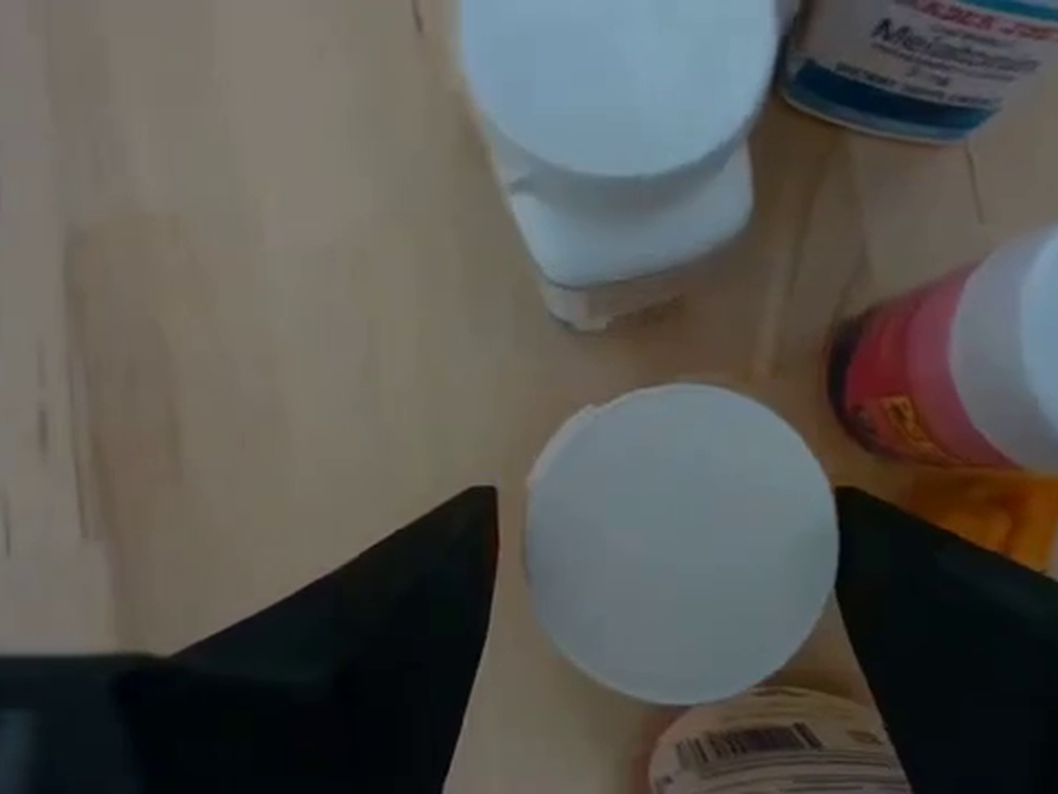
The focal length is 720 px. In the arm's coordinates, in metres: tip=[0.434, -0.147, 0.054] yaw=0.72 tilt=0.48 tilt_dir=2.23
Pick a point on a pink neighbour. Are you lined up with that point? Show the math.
Pink neighbour: at (1048, 356)
Where the gripper would land: (676, 527)
Offset right in the image ≈ 0.046 m
Offset up in the image ≈ 0.022 m
Image right, in the arm's axes = (cos(yaw), sin(yaw)) = (cos(0.72), sin(0.72)) = (0.752, 0.659)
Image up, in the arm's axes = (-sin(yaw), cos(yaw)) = (-0.659, 0.752)
Move = offset right · image right + offset up · image up = 0.046 · (0.752, 0.659) + 0.022 · (-0.659, 0.752) = (0.020, 0.047) m
New position = tip + move = (0.434, -0.147) + (0.020, 0.047) = (0.454, -0.100) m
Distance to move = √(0.020² + 0.047²) = 0.051 m
Lined up (within 0.02 m)? 0.051 ≥ 0.02, so no
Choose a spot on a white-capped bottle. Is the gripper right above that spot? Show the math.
White-capped bottle: at (677, 537)
Where the gripper would land: (676, 527)
Offset right in the image ≈ -0.002 m
Offset up in the image ≈ -0.001 m
Image right, in the arm's axes = (cos(yaw), sin(yaw)) = (cos(0.72), sin(0.72)) = (0.752, 0.659)
Image up, in the arm's axes = (-sin(yaw), cos(yaw)) = (-0.659, 0.752)
Move = offset right · image right + offset up · image up = -0.002 · (0.752, 0.659) + (-0.001) · (-0.659, 0.752) = (-0.001, -0.002) m
New position = tip + move = (0.434, -0.147) + (-0.001, -0.002) = (0.433, -0.149) m
Distance to move = √((-0.001)² + (-0.002)²) = 0.002 m
Lined up (within 0.02 m)? 0.002 < 0.02, so yes
